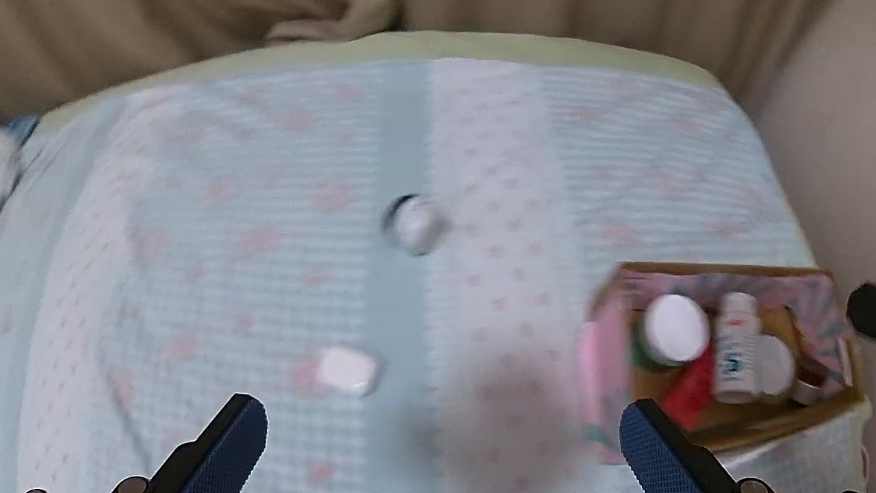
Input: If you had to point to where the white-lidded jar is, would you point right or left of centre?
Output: Right.
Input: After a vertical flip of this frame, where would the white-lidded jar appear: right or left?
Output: Right.
